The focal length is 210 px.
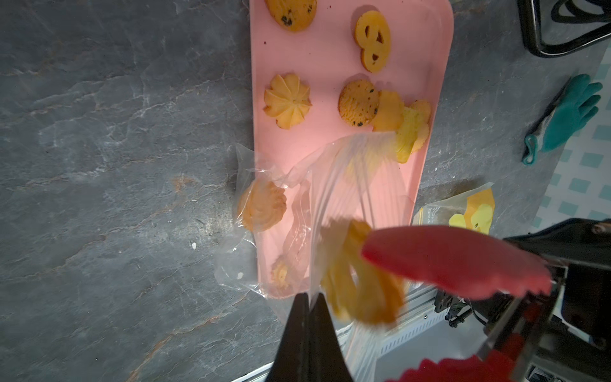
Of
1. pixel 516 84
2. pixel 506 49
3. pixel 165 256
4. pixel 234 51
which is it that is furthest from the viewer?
pixel 516 84

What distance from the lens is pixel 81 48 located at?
0.429 feet

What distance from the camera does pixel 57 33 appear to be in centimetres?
12.5

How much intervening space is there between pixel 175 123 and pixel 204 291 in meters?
0.16

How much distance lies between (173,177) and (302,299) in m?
0.15

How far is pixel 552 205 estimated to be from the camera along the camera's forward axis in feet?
1.86

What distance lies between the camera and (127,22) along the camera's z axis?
0.14 meters

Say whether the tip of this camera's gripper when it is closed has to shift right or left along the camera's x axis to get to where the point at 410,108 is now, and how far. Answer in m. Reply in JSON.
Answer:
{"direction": "right", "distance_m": 0.113}

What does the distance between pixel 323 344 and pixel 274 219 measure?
0.12 metres

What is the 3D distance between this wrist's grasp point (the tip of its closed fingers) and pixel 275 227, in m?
0.12

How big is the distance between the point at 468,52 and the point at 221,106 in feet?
1.02

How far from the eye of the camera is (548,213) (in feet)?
1.89

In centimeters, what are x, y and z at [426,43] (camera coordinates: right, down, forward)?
(13.1, -14.7, 23.5)

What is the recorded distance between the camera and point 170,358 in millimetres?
225

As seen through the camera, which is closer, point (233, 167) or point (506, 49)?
point (233, 167)

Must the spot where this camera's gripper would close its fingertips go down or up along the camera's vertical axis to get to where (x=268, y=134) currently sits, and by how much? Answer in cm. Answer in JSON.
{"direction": "up", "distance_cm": 9.3}

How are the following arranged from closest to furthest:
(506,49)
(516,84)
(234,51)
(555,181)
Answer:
(234,51)
(506,49)
(516,84)
(555,181)

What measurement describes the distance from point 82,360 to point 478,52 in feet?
1.75

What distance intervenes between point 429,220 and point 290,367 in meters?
0.33

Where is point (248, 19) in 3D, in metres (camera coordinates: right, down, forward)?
(-0.045, -0.118, 0.162)

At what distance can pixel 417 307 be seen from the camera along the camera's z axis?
43.6 cm

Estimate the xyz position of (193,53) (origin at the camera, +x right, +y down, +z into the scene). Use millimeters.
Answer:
(-83, -90, 155)

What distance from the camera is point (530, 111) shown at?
15.12 inches

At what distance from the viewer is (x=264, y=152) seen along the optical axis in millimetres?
197

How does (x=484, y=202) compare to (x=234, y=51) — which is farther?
(x=484, y=202)

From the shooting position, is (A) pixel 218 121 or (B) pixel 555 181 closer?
(A) pixel 218 121

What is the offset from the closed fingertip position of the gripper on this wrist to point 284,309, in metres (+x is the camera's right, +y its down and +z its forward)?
(-0.029, 0.094, 0.169)
